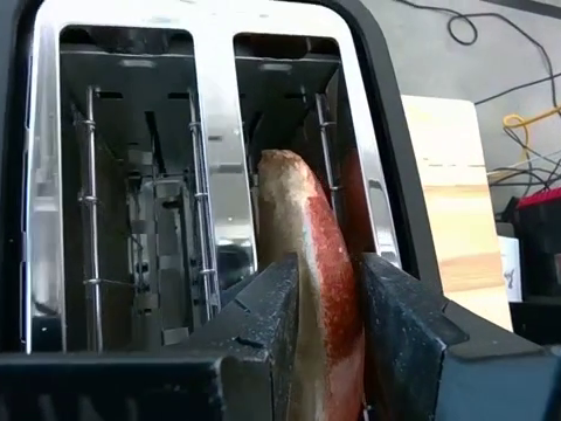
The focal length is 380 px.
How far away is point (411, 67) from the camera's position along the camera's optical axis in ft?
4.451

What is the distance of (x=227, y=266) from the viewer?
3.88 inches

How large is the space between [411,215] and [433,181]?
0.226 m

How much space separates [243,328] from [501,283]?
32.6 centimetres

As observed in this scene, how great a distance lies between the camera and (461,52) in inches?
56.41

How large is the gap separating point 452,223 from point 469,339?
28.4cm

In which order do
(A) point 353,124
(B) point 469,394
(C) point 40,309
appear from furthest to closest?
(A) point 353,124, (C) point 40,309, (B) point 469,394

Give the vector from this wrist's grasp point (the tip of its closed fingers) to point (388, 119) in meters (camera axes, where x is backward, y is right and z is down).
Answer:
(-0.016, 0.021, -0.048)

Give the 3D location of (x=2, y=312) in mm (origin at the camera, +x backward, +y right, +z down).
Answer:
(-91, -64, 24)

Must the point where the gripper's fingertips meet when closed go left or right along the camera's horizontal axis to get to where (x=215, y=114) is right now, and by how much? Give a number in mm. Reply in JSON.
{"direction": "left", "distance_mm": 32}

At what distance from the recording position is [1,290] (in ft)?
0.299

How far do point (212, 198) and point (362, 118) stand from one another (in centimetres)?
5.4

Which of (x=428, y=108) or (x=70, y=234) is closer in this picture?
(x=70, y=234)

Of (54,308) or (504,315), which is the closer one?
(54,308)

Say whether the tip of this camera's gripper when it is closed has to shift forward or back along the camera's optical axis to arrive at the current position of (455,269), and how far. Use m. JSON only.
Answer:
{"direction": "forward", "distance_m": 0.203}

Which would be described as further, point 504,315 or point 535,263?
point 535,263

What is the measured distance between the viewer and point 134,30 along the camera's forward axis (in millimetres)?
109

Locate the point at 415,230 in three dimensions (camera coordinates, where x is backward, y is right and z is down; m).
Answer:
(-0.117, 0.042, 0.006)

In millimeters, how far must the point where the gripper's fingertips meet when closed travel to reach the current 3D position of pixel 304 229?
16

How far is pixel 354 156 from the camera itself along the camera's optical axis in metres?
0.118

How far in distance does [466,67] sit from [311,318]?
5.254 ft

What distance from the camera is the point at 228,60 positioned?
0.363 feet

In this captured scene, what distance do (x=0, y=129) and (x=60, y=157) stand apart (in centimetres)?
1.6

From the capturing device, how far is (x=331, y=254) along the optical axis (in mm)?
101

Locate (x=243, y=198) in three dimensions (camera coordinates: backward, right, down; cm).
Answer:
(-10.4, -1.0, -0.3)

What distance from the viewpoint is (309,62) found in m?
0.124

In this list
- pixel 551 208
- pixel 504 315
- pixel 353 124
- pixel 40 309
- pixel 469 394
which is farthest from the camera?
pixel 551 208
